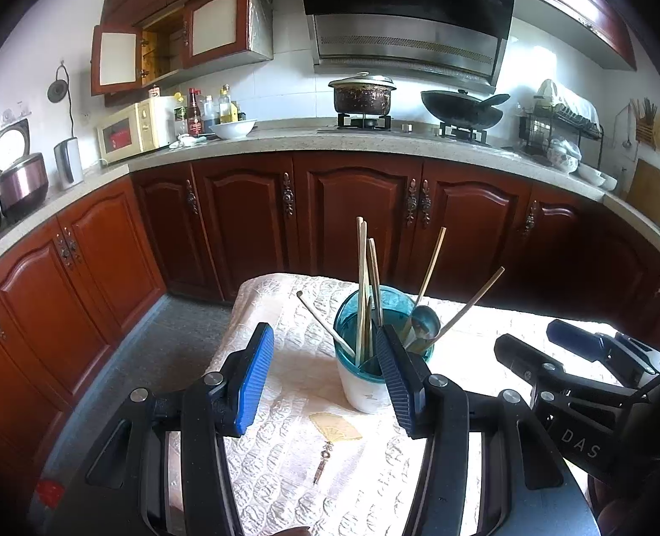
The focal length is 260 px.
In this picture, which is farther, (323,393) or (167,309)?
(167,309)

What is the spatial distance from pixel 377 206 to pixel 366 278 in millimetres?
527

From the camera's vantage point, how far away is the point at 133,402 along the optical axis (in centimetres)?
6.1

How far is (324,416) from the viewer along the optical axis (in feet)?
1.02

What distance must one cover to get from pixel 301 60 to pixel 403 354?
1.38 metres

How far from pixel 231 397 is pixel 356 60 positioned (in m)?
1.31

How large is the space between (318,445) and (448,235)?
29.08 inches

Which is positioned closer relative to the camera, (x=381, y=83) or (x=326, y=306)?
(x=326, y=306)

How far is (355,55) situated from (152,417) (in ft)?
4.39

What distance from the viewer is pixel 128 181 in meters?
0.85

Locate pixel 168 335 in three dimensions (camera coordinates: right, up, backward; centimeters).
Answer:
(-78.8, -33.3, -106.5)

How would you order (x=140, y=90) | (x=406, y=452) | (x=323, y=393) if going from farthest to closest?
1. (x=140, y=90)
2. (x=323, y=393)
3. (x=406, y=452)

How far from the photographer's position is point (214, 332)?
1103 mm

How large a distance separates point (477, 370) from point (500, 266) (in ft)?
2.04

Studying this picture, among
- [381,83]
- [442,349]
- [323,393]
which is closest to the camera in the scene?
[323,393]

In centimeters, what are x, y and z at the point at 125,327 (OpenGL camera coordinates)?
(-97.2, -28.3, -92.9)

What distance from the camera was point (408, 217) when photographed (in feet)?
2.59

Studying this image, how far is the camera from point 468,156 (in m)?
0.63

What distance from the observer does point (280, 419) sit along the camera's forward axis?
30.2 cm

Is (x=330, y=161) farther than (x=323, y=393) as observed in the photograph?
Yes

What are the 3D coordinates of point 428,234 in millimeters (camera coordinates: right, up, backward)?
(324, 111, -808)

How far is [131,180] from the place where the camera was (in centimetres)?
86.4

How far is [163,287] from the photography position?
3.941 ft
